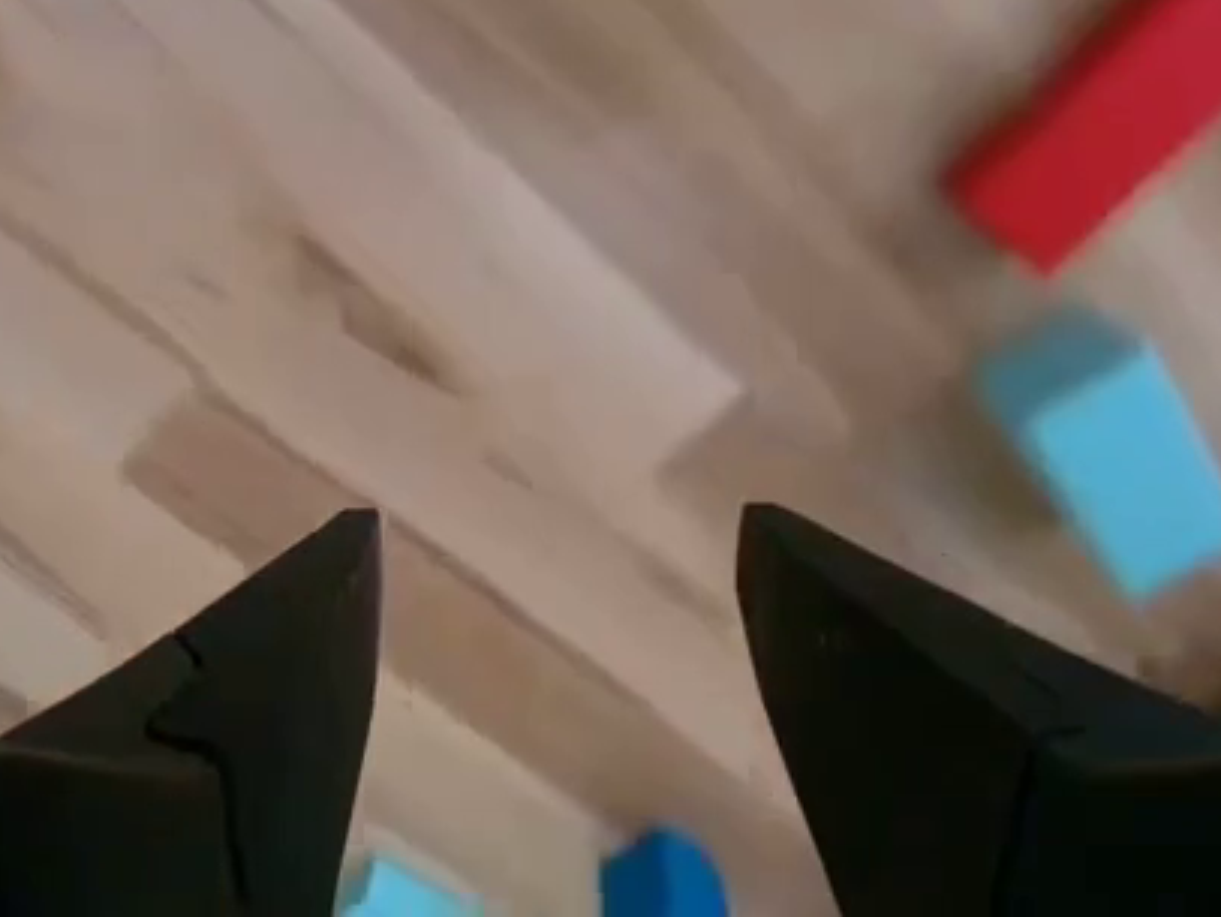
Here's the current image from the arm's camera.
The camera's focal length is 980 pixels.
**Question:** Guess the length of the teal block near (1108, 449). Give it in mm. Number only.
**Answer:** 68

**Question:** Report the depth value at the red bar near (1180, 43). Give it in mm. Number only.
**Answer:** 193

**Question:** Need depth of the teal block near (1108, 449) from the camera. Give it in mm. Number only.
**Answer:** 215

